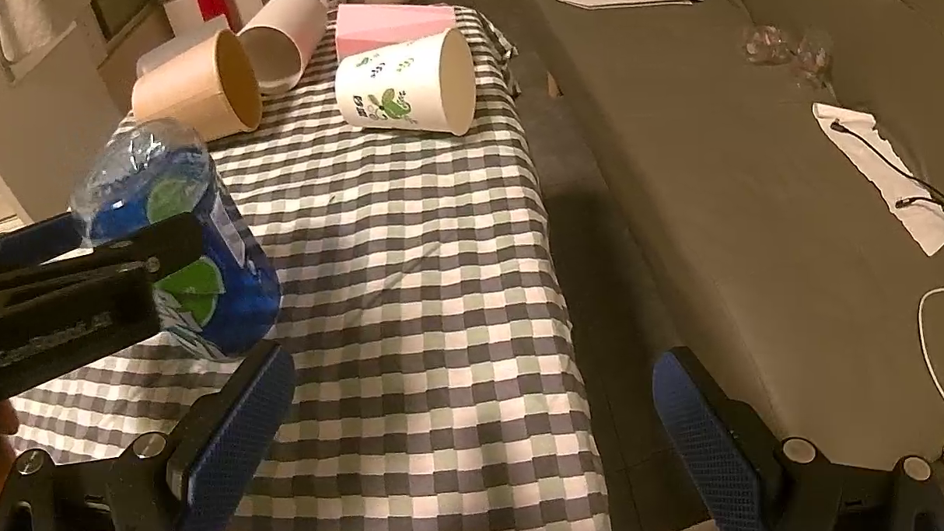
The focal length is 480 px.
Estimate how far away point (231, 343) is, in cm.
20.7
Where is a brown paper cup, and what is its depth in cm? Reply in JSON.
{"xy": [205, 89], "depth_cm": 30.0}
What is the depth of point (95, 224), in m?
0.148
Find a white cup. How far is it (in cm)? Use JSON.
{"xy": [421, 82], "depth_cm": 28.1}
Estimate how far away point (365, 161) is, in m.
0.310
